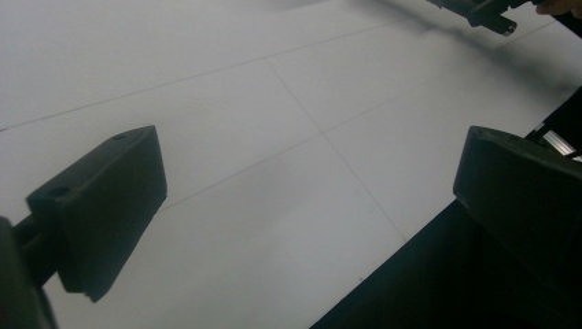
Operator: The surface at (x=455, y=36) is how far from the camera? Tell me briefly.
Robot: Maybe 39.6 cm.
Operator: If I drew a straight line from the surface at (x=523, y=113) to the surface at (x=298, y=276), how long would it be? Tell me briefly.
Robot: Approximately 34.5 cm.
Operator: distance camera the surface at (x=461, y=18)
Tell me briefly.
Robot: Approximately 42.5 cm.
